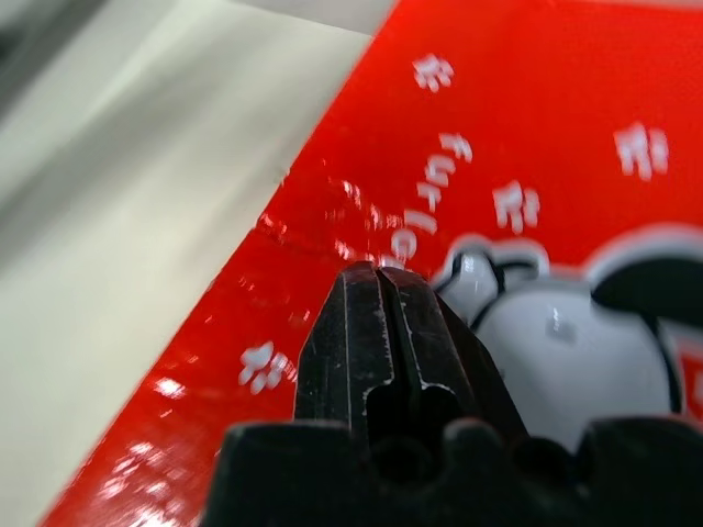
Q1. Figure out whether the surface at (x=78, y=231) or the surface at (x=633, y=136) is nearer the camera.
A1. surface at (x=633, y=136)

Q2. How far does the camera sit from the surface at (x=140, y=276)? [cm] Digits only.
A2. 18.8

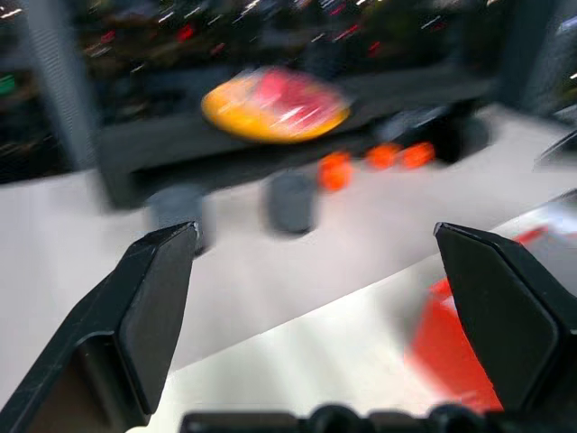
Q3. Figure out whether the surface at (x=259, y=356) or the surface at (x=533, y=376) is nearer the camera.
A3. surface at (x=533, y=376)

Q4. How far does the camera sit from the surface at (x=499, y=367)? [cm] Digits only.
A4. 7.5

